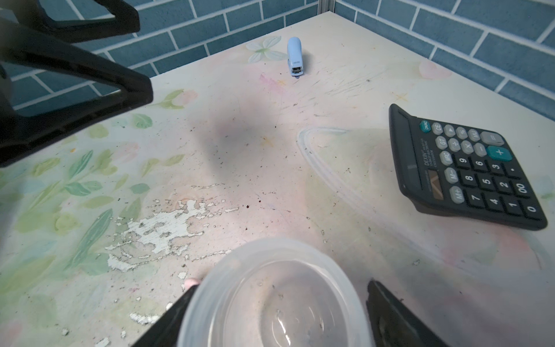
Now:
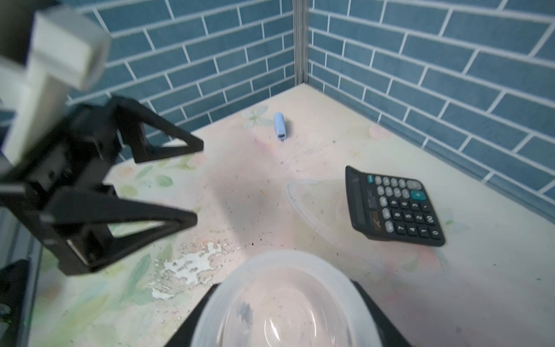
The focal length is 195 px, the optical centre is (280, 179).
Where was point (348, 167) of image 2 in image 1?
[393, 107]
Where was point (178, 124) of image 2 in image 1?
[166, 56]
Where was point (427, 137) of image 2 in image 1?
[506, 77]
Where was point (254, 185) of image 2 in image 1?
[256, 131]
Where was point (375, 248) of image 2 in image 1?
[427, 225]
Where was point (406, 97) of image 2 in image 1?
[484, 15]
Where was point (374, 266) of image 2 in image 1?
[425, 250]
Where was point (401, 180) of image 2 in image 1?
[473, 130]
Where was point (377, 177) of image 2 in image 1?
[436, 124]
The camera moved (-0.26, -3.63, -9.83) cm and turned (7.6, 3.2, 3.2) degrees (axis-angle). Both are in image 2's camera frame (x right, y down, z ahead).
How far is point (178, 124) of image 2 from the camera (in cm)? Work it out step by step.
In image 1: (166, 56)
Lens distortion: small, but non-square pixels can throw off triangulation
Estimated depth ~ 53.9 cm
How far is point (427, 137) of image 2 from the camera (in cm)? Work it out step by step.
In image 1: (506, 77)
Lens distortion: small, but non-square pixels can throw off triangulation
Estimated depth ~ 44.0 cm
